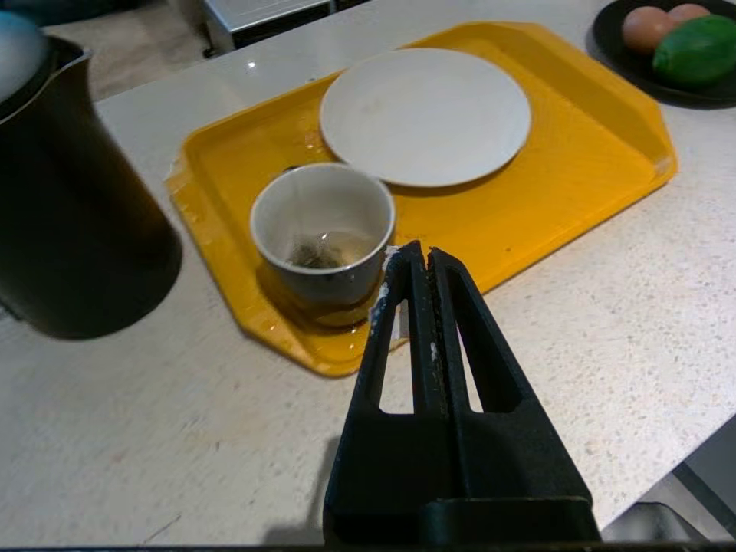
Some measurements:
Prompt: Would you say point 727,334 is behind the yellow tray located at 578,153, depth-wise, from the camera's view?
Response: No.

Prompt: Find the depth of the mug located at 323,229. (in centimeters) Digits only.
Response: 36.8

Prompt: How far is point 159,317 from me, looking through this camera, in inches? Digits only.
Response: 15.4

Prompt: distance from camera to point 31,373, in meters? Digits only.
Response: 0.367

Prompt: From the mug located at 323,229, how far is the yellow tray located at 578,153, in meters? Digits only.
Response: 0.267

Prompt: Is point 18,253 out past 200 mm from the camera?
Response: Yes.

